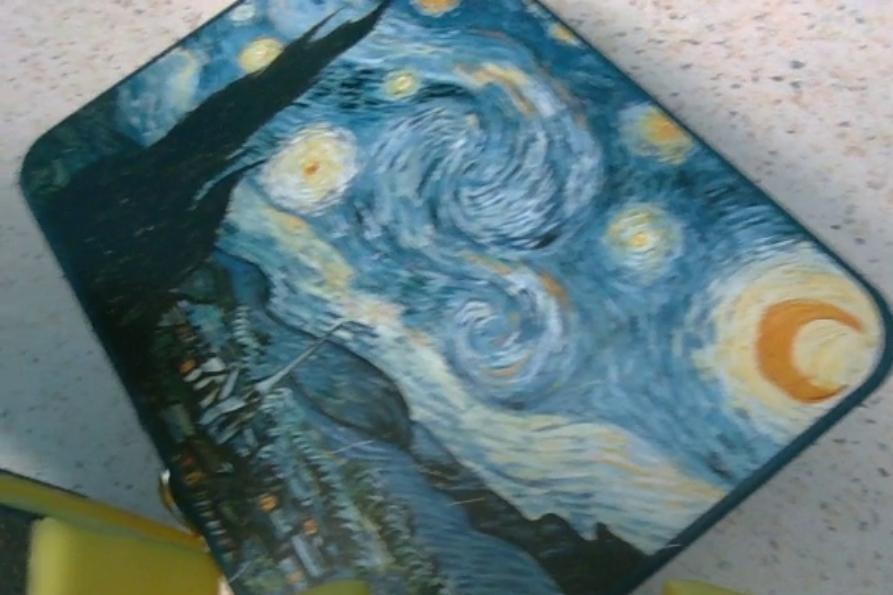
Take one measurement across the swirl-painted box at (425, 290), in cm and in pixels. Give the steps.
Real size: about 12.7 cm
Opposite edges: (175, 493), (656, 105)
Apparent size = sqrt((656 - 175)^2 + (493 - 105)^2) = 618 px
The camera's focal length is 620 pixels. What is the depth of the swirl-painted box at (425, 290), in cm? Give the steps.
Depth = focal length * real size / apparent size = 620 * 12.7 / 618 = 12.7 cm
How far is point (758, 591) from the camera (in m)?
0.168
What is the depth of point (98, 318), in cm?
13.6
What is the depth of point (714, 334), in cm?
11.4
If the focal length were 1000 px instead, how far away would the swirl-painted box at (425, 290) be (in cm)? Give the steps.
Depth = focal length * real size / apparent size = 1000 * 12.7 / 618 = 20.6 cm
